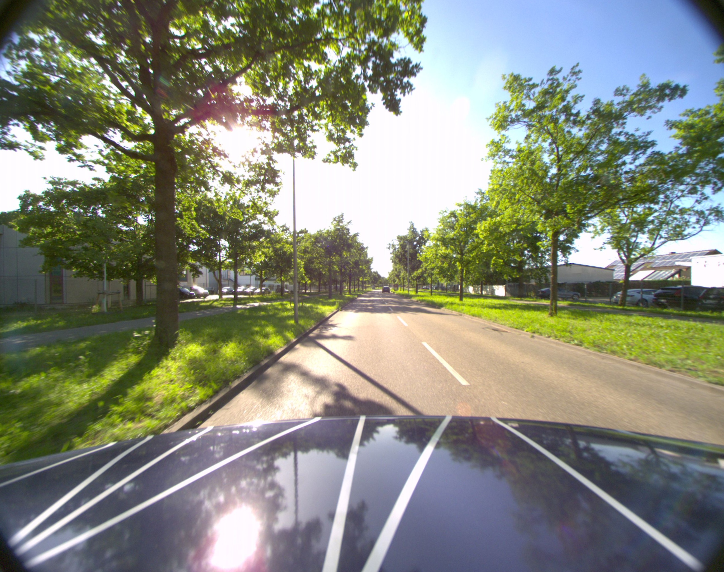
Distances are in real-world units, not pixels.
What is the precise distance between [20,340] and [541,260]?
31.6 metres

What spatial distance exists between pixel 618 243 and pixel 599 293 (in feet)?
128

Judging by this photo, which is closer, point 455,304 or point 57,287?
point 455,304

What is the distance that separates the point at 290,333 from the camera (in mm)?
8138

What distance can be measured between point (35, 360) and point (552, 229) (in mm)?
15327

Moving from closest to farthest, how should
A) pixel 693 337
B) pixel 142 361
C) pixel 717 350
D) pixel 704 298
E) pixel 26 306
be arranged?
pixel 142 361, pixel 717 350, pixel 693 337, pixel 704 298, pixel 26 306

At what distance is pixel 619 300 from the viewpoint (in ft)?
67.7

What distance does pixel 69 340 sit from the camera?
7347 millimetres

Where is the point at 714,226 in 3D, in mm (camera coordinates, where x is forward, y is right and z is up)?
(13732, 18943, 3340)

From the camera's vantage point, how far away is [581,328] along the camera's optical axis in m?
9.14

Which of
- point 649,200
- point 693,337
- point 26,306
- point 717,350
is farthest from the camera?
point 26,306

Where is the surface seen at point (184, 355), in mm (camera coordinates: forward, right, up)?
(5455, -3849, -1421)

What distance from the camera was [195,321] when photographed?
35.8 feet

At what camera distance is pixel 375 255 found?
55336 millimetres

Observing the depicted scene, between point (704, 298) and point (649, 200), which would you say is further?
point (704, 298)

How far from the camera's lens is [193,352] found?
580cm

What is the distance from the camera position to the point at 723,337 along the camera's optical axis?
22.8 ft

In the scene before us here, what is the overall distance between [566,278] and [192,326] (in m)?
49.9

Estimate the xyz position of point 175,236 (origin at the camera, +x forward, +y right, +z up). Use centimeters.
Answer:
(1828, -1348, 372)

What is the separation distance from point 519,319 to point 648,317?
6.21 meters

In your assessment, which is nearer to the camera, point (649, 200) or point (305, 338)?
point (305, 338)

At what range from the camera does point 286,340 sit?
7.41 metres

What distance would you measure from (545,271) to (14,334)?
117 ft
